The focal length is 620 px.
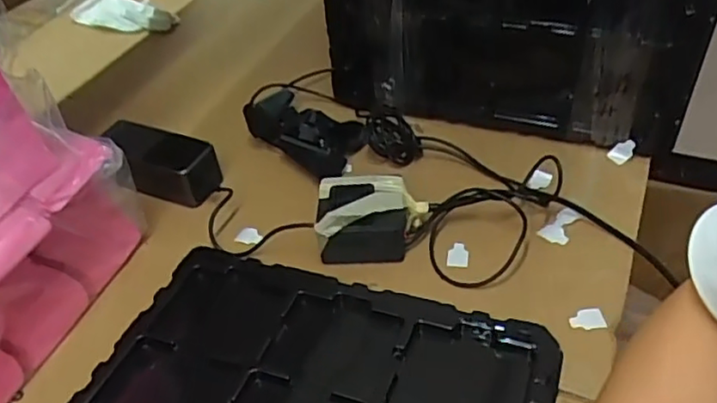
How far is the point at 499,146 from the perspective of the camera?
67.0 centimetres

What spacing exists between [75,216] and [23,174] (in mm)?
50

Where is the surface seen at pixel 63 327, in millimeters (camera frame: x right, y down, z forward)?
(-251, 108, 526)

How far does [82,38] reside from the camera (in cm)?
93.9

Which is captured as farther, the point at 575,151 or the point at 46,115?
the point at 575,151

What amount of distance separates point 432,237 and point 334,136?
0.524 feet

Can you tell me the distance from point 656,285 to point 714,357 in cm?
16.3

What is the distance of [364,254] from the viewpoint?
0.552m

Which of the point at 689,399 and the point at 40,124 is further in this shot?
the point at 40,124

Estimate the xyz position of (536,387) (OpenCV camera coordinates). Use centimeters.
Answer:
(12.7, 13.4, 43.7)

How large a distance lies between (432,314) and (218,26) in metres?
0.650

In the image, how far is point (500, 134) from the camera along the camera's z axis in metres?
0.663

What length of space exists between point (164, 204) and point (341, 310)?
24.0cm

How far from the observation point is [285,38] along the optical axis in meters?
0.935

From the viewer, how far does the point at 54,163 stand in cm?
48.6

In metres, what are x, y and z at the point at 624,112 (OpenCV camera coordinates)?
(0.257, -0.086, 0.596)

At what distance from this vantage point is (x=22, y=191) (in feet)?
1.530

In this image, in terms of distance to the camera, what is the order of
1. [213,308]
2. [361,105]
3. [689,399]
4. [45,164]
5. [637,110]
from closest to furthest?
[689,399] < [45,164] < [213,308] < [637,110] < [361,105]

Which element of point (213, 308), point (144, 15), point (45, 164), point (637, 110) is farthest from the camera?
point (144, 15)

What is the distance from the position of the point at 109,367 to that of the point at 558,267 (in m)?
0.377

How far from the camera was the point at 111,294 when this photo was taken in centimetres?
55.5

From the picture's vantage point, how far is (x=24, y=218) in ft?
1.520

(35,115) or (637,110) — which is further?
(637,110)
